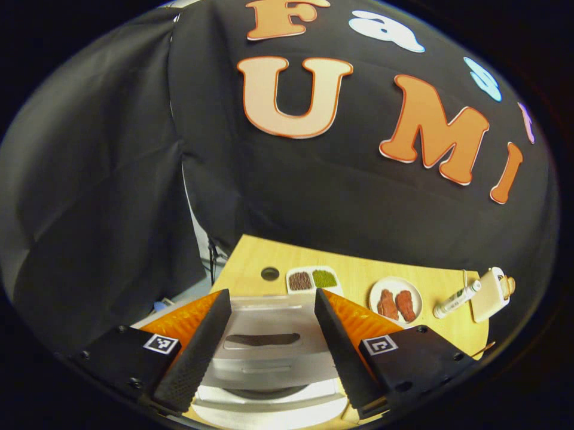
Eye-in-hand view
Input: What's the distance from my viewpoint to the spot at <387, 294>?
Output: 51 cm
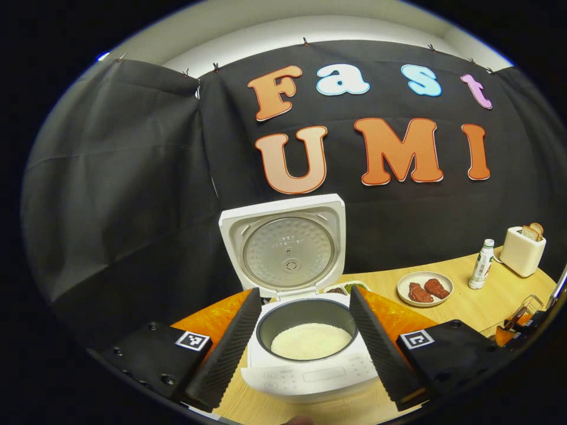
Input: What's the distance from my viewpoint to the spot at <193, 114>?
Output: 84 cm
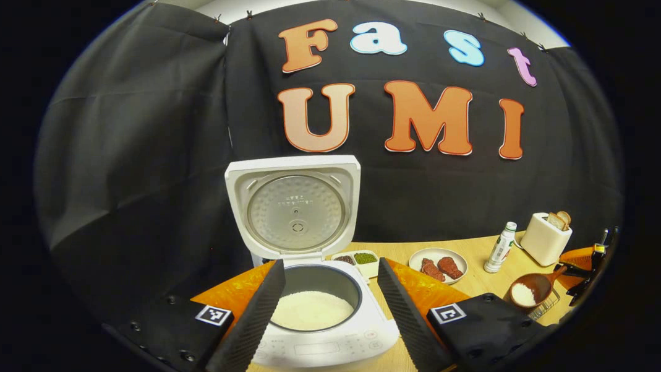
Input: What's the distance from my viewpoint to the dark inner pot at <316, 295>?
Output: 42 cm
